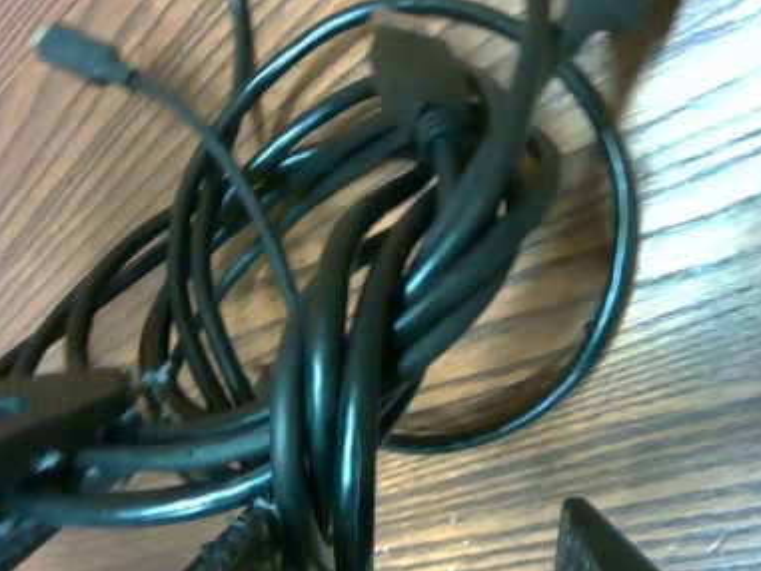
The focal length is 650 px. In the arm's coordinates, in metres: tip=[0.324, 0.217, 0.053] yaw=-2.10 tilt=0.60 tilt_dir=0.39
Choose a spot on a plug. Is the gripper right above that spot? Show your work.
Plug: pixel (88, 54)
Where the gripper would land: (569, 423)
Offset right in the image ≈ -0.147 m
Offset up in the image ≈ 0.098 m
Image right, in the arm's axes = (cos(yaw), sin(yaw)) = (cos(-2.10), sin(-2.10)) = (-0.505, -0.863)
Image up, in the arm's axes = (-sin(yaw), cos(yaw)) = (0.863, -0.505)
Move = offset right × image right + offset up × image up = -0.147 × (-0.505, -0.863) + 0.098 × (0.863, -0.505) = (0.159, 0.077) m
Target = tip + move = (0.324, 0.217) + (0.159, 0.077) = (0.483, 0.294) m
Distance to move = √(0.159² + 0.077²) = 0.177 m
Lined up (within 0.02 m)? 0.177 ≥ 0.02, so no
